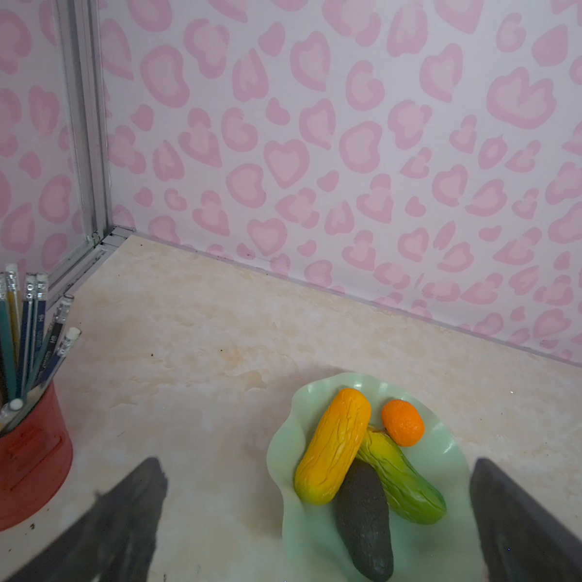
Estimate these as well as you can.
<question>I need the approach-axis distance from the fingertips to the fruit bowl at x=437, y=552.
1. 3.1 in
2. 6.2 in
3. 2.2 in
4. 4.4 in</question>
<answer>4. 4.4 in</answer>
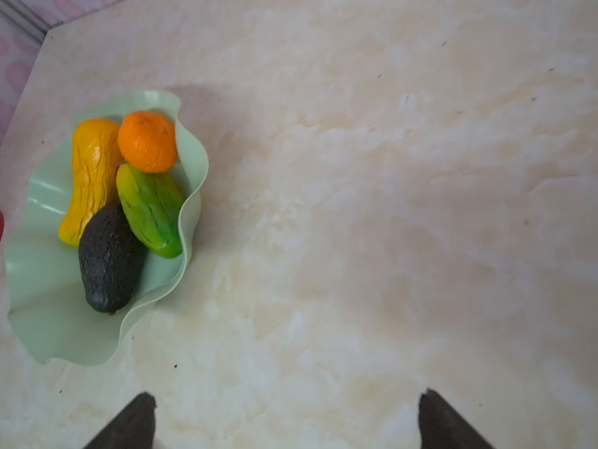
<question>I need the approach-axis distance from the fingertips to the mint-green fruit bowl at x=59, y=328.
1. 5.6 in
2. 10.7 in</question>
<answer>1. 5.6 in</answer>
